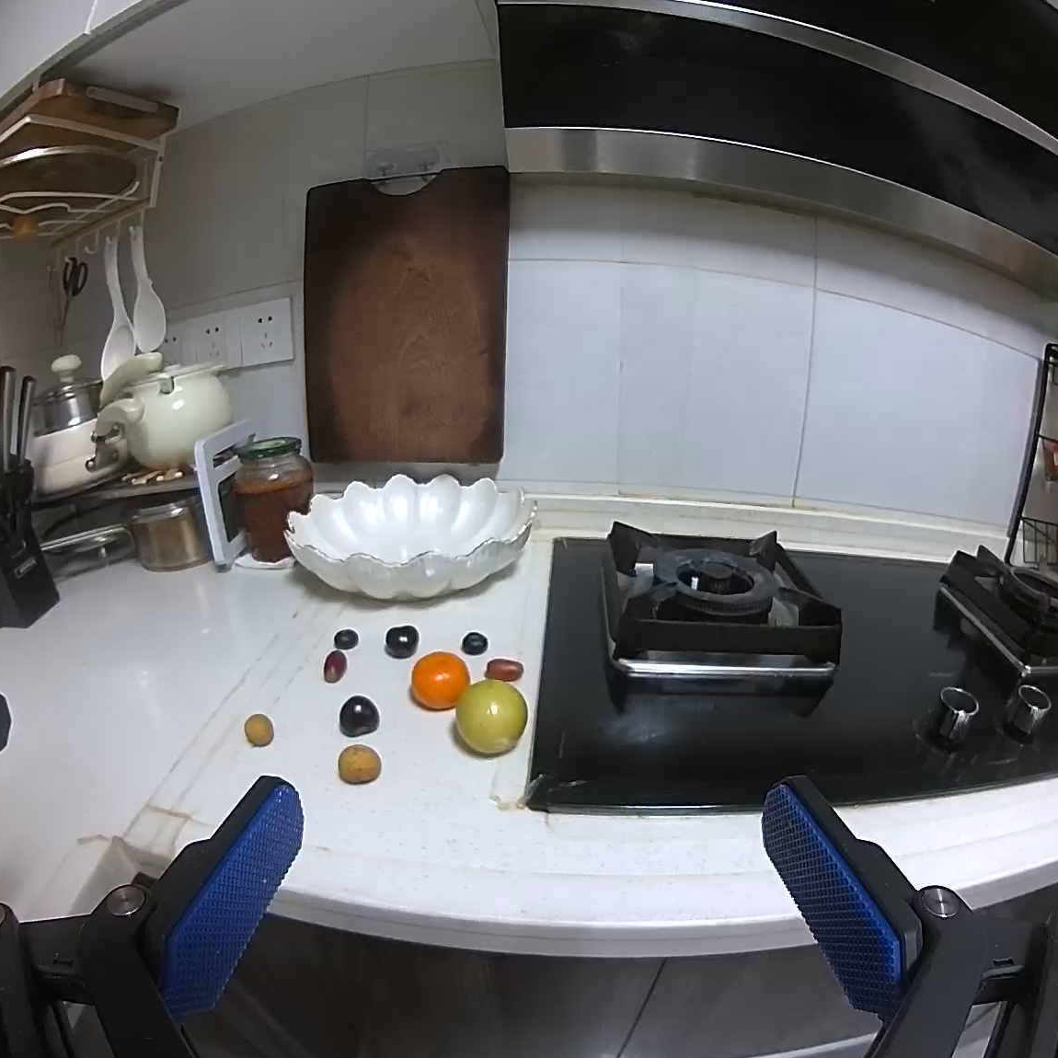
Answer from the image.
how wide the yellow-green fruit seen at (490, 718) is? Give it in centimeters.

4.7 cm

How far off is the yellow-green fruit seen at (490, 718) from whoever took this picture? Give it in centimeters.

35.7 cm

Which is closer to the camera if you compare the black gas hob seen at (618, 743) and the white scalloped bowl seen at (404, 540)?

the black gas hob

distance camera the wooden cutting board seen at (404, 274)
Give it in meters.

0.600 m

